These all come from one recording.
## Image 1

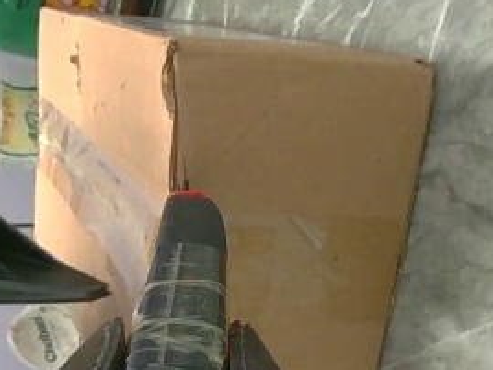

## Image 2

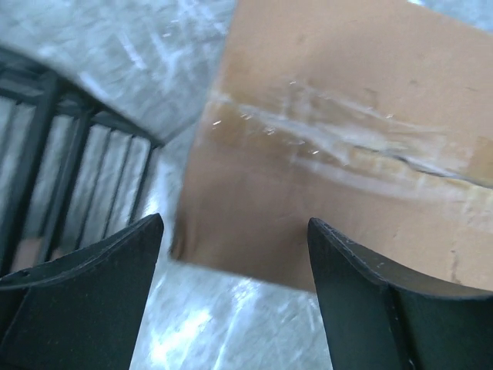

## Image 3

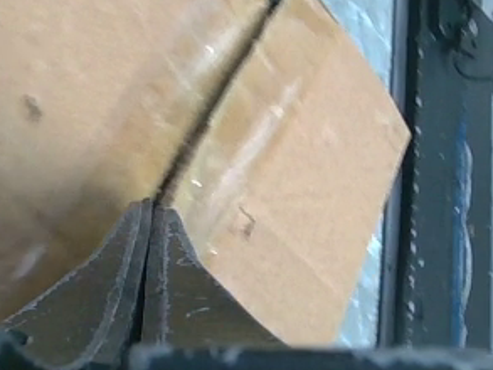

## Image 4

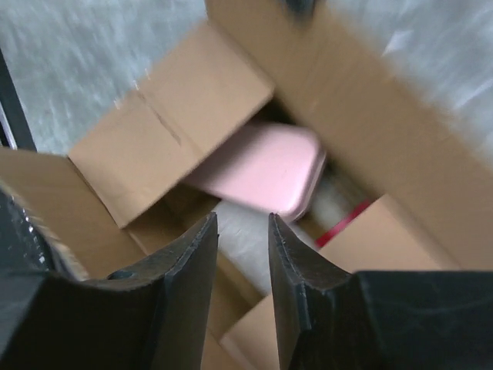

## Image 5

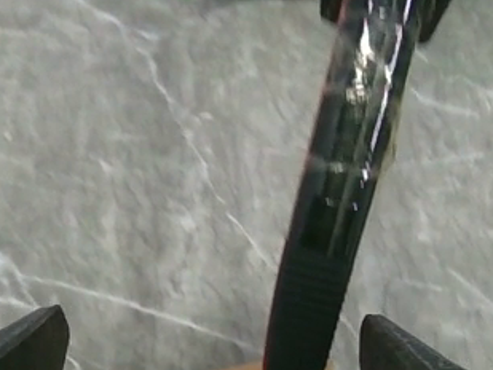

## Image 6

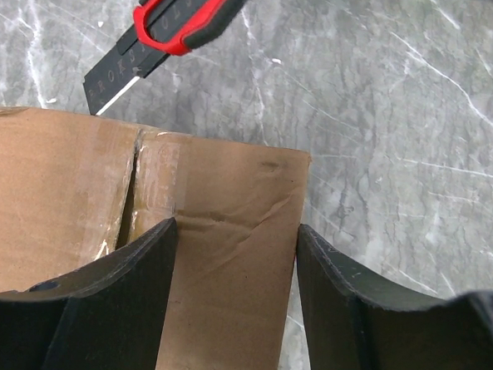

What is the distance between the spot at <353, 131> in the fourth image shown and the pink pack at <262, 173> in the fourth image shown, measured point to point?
8.2cm
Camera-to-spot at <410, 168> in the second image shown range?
17.9cm
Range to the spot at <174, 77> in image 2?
24.3cm
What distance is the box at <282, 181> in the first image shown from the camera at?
26.2cm
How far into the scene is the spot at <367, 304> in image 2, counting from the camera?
7.5cm
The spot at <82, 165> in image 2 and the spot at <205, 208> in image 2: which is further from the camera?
The spot at <82, 165> in image 2
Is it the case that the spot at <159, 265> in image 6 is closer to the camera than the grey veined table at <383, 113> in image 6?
Yes
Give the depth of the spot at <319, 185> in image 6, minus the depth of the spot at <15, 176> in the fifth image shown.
-21.9cm
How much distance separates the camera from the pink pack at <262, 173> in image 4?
24.3cm
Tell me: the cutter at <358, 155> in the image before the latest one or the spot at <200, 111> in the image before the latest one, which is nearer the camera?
The cutter at <358, 155> in the image before the latest one
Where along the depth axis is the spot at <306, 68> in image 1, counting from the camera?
25.7cm
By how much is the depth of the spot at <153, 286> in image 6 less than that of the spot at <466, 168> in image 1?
15.8cm
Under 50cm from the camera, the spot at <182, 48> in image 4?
Yes
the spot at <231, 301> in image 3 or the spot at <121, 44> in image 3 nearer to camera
The spot at <231, 301> in image 3
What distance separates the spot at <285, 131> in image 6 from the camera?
25.9cm
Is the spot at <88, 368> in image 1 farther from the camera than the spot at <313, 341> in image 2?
No
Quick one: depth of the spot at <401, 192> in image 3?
46.5cm
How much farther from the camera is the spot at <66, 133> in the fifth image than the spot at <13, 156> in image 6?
33.4cm
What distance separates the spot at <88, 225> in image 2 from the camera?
23.6cm
